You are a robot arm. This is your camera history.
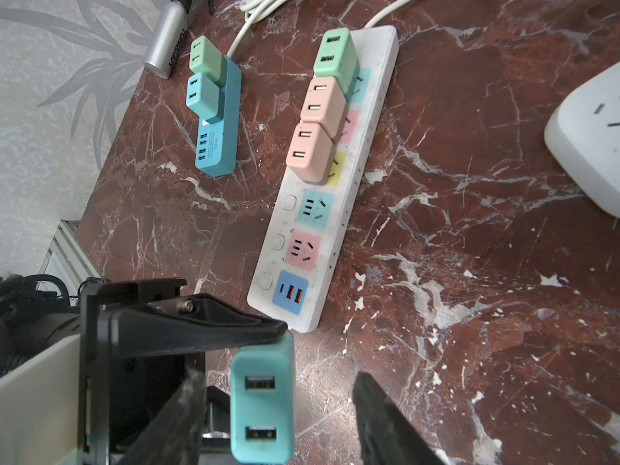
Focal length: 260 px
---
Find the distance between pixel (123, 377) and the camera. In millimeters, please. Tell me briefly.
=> It's roughly 118 millimetres from the lens.
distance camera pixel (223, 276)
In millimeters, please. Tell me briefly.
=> Around 343 millimetres.
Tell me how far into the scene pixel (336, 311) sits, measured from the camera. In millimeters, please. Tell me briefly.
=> About 279 millimetres.
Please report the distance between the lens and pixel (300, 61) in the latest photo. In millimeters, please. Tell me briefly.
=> The depth is 354 millimetres.
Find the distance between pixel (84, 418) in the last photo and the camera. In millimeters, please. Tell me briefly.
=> I'd estimate 112 millimetres.
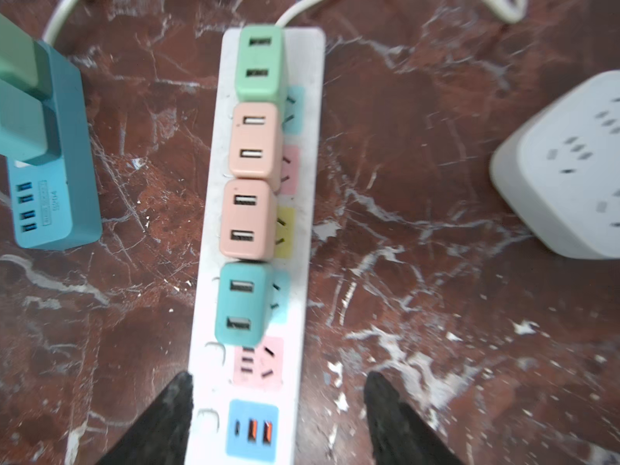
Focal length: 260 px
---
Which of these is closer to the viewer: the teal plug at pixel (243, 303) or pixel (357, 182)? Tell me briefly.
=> The teal plug at pixel (243, 303) is closer to the camera.
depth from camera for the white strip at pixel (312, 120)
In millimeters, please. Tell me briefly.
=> 192 millimetres from the camera.
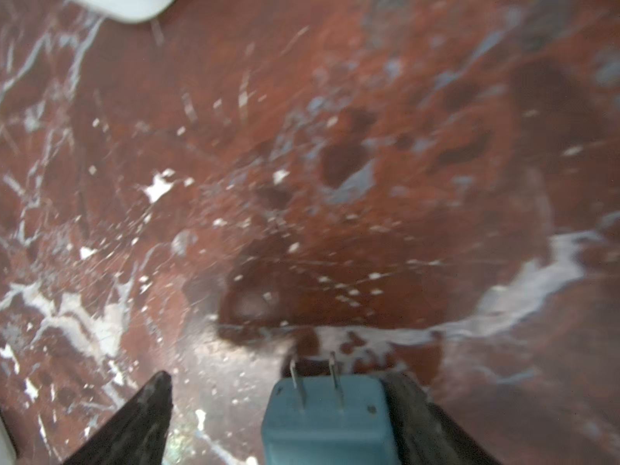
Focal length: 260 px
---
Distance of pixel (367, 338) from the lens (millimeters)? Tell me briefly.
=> The depth is 100 millimetres.
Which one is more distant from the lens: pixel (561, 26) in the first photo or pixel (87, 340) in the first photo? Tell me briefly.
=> It's pixel (561, 26) in the first photo.
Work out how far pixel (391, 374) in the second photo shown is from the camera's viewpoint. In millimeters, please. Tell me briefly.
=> I'd say 208 millimetres.
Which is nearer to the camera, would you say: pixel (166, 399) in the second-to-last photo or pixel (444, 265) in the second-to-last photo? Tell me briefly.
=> Pixel (166, 399) in the second-to-last photo is closer.
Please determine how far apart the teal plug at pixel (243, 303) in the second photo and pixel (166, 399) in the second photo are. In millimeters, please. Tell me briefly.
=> That's roughly 62 millimetres.
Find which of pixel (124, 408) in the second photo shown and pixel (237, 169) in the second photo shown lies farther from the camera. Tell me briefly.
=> Pixel (124, 408) in the second photo shown is farther.
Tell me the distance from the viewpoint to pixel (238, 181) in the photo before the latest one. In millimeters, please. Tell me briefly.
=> I'd say 139 millimetres.
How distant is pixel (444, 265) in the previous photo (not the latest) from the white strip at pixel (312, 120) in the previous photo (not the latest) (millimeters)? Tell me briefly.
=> It comes to 144 millimetres.
